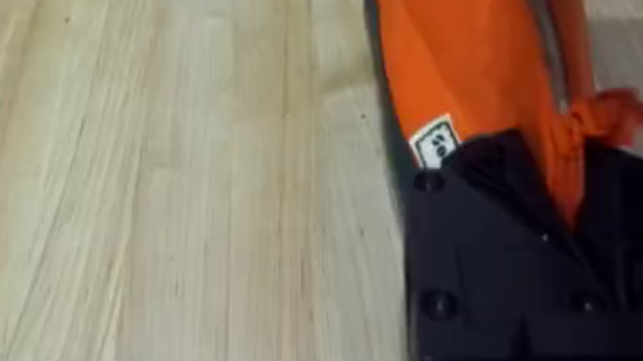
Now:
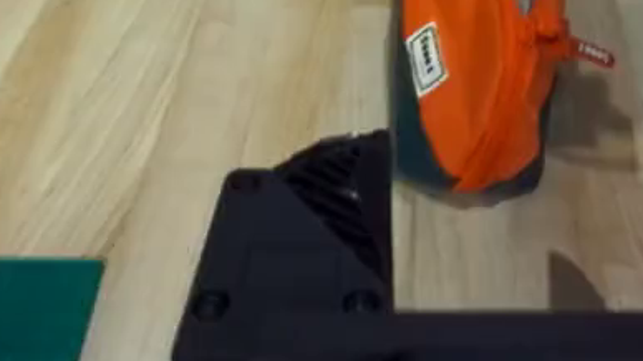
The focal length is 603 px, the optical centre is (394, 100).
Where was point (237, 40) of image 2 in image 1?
[191, 188]
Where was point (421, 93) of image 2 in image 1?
hidden
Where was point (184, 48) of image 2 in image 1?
[128, 220]
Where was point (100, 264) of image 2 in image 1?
out of view
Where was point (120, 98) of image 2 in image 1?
[59, 318]
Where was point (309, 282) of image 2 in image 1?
on the gripper
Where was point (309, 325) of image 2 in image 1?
on the gripper
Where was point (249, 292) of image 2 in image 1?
on the gripper
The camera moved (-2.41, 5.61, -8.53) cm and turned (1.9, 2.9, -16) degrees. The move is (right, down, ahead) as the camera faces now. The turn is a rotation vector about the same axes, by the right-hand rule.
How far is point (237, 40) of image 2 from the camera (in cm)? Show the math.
Same point in image 1: (191, 188)
Lens distortion: small
With the camera's turn undone = (191, 188) rotated by (-1.9, -2.9, 16) degrees = (136, 145)
Parallax in y = 145 - 40 = 105 px
Pixels from centre = 145 - 100 = 45 px
Depth = (focal length * move down - pixels from centre * move ahead) / parallax = (603 * 5.61 - 45 * (-8.53)) / 105 = (3382.83 - (-383.85)) / 105 = 3766.68 / 105 = 35.9 cm
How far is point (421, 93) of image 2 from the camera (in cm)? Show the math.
Same point in image 1: hidden, so can't triangulate
Depth: about 29.9 cm
